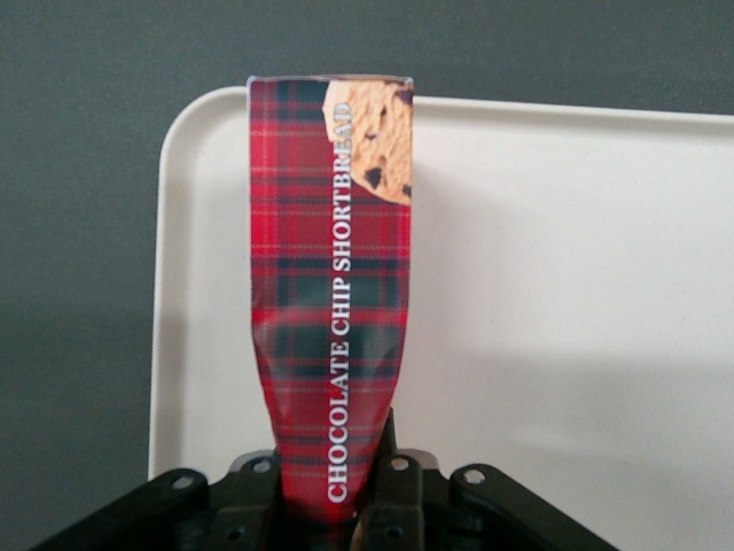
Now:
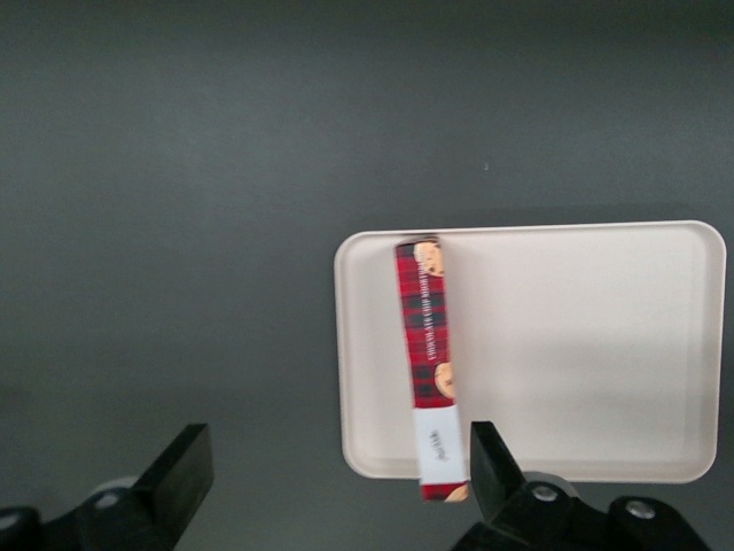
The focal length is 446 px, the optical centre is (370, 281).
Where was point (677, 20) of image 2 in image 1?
out of view
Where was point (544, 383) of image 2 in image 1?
[644, 469]
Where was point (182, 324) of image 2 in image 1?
out of view
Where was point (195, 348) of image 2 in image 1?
out of view
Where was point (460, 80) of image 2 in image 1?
out of view
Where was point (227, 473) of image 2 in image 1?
out of view
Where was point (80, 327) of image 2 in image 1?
out of view
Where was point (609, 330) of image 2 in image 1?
out of view
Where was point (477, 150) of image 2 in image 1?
out of view
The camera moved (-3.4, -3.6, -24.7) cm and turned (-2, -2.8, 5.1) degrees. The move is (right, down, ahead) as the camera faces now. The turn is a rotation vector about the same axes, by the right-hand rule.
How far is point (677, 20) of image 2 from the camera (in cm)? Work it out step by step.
In image 1: out of view, so can't triangulate
Depth by eye ≈ 39.6 cm
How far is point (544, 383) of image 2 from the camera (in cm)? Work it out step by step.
In image 1: (644, 469)
Lens distortion: small
Corrected for the turn = (644, 469) rotated by (2, 2.8, -5.1) degrees = (687, 430)
Shift in x = 687 − 544 = 143 px
Pixels from centre = 687 − 370 = 317 px
Depth = (focal length × move right − pixels from centre × move ahead) ÷ shift = (446 × (-3.4) − 317 × (-24.7)) ÷ 143 = (-1516.4 − (-7829.9)) ÷ 143 = 6313.5 ÷ 143 = 44.2 cm
